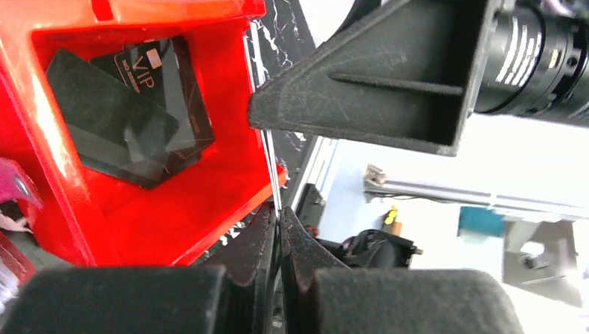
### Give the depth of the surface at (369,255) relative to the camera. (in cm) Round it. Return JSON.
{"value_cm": 36}

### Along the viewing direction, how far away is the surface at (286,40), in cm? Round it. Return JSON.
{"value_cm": 37}

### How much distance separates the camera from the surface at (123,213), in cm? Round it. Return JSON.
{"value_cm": 19}

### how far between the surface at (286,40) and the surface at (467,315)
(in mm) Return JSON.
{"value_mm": 372}

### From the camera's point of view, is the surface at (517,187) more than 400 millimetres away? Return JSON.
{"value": true}

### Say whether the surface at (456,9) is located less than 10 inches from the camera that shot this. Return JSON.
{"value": true}

